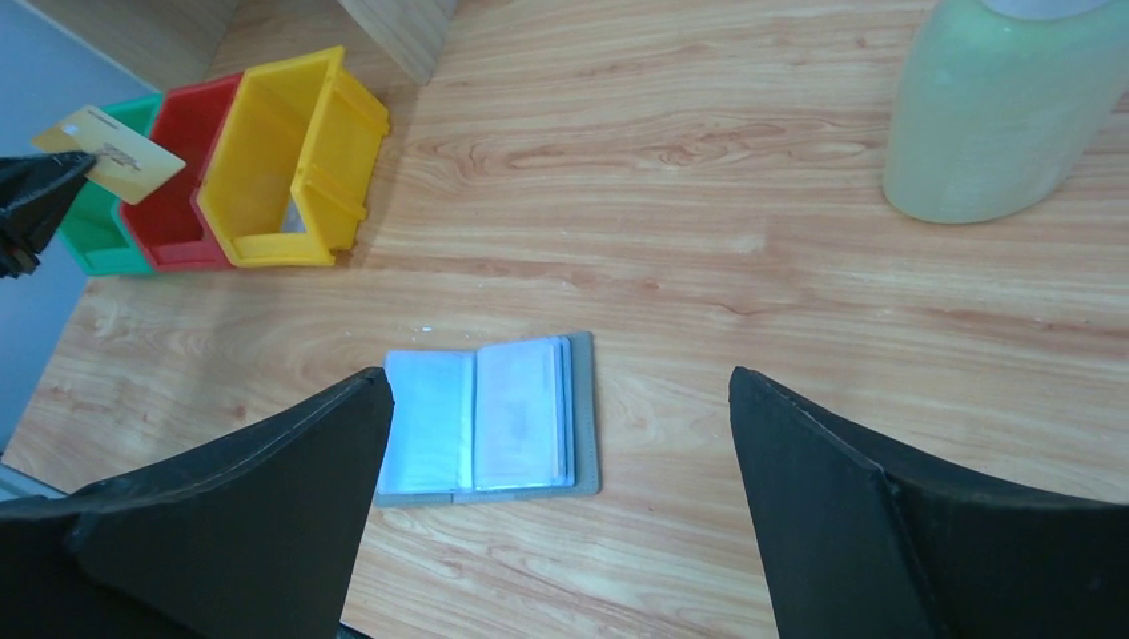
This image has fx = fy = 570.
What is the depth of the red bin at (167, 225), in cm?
56.7
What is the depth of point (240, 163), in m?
0.510
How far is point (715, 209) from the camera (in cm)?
37.3
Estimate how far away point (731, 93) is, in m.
0.398
